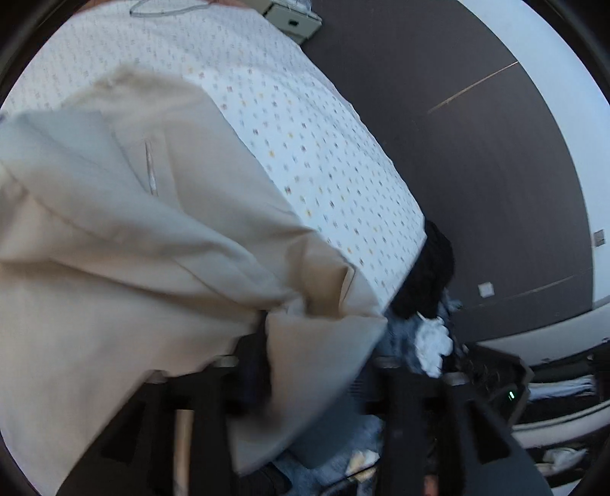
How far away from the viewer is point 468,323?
4.212ft

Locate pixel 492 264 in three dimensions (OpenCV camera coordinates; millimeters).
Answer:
(1117, 31, 1059)

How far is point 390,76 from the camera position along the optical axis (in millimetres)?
941

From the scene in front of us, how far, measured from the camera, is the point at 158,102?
0.492 ft

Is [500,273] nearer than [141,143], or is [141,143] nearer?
[141,143]

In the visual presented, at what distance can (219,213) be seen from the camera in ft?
0.529

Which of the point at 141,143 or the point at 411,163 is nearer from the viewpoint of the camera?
the point at 141,143

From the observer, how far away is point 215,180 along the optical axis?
162 millimetres

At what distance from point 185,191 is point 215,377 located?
141 millimetres

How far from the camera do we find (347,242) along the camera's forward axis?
0.885 ft

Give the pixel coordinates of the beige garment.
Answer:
[134, 229]

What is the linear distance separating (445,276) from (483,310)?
577 millimetres

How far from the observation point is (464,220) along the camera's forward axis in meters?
1.097

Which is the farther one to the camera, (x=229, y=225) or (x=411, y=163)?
(x=411, y=163)

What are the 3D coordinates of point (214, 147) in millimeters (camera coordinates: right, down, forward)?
(-71, -89, 165)

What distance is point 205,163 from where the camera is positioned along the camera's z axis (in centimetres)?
16.0

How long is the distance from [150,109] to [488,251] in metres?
1.519

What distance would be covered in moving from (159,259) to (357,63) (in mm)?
1482
